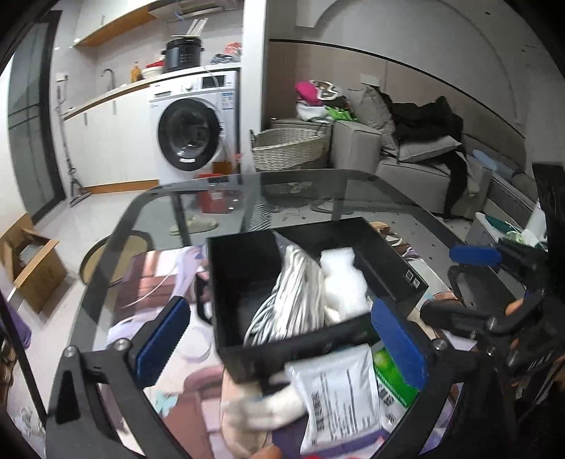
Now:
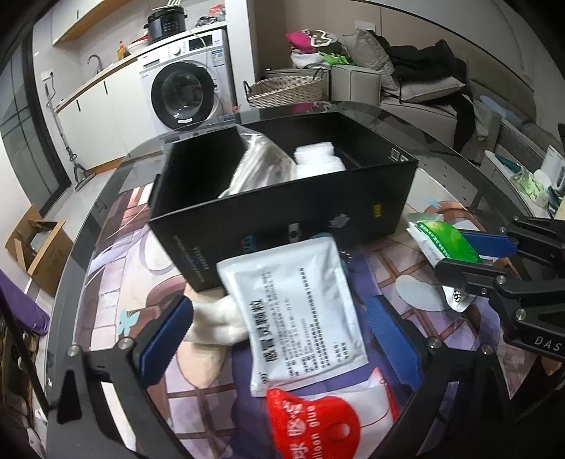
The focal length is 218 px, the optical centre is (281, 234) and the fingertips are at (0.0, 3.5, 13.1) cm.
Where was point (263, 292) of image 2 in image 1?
[320, 387]
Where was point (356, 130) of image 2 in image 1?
[373, 236]
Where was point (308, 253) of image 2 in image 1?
[352, 359]
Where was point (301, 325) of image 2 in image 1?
[342, 407]
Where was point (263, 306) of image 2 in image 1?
[319, 397]
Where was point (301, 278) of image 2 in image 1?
[347, 377]
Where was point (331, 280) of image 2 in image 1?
[365, 376]
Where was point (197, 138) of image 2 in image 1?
[235, 236]
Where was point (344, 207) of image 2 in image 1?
[368, 326]
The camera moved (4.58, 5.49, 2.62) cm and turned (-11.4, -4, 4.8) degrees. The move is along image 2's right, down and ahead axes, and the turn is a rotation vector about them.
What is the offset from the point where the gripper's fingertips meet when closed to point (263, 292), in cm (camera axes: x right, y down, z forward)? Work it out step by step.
In image 1: (320, 387)
Lens distortion: too large to triangulate
Estimated depth ≈ 11.5 cm
Right of the camera = (x − centre x) × depth / focal length = (263 − 281) × 11.5 / 218 = -0.9 cm
Down from the camera = (y − centre y) × depth / focal length = (292 − 234) × 11.5 / 218 = 3.1 cm
From the fingertips = (right, down, depth) − fingertips = (-0.9, 3.1, 11.5) − (0.0, 3.5, 13.1) = (-0.9, -0.4, -1.6) cm
Would closing now pinch that exact spot? yes
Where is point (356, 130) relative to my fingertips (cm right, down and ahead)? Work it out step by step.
In image 1: (373, 236)
Lens distortion: too large to triangulate
Estimated depth ≈ 18.4 cm
Right of the camera ≈ 7.2 cm
Down from the camera ≈ -10.1 cm
From the fingertips = (right, down, depth) − fingertips = (7.2, -10.1, 18.4) − (0.0, 3.5, 13.1) = (7.2, -13.6, 5.3) cm
Would closing now pinch that exact spot? no
